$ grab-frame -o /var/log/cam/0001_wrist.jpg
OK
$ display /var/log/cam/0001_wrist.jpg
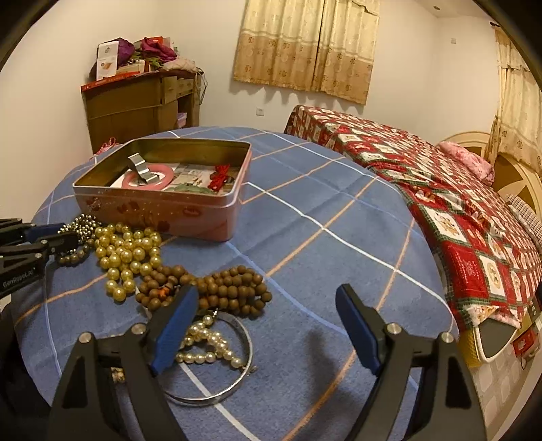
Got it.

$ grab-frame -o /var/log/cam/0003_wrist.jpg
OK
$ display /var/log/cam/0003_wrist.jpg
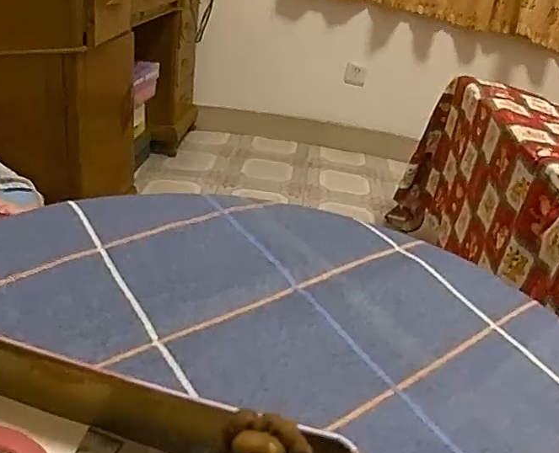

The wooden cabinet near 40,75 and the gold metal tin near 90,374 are 104 cm apart.
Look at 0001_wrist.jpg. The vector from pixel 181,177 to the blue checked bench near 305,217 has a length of 18 cm.
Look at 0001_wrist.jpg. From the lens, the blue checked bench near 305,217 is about 23 cm away.
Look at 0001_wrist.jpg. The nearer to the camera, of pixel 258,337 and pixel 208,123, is pixel 258,337.
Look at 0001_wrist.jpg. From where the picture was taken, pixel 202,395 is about 9 cm away.
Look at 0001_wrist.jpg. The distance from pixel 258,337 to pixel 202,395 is 5 cm.
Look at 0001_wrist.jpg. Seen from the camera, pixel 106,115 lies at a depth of 87 cm.
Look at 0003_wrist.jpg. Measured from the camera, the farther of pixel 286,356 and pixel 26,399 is pixel 286,356.
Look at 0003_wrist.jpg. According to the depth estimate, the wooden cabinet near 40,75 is 103 cm from the camera.
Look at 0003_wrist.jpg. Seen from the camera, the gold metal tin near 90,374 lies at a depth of 18 cm.
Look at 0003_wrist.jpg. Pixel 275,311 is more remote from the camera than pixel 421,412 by 5 cm.
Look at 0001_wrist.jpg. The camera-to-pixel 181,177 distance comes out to 27 cm.
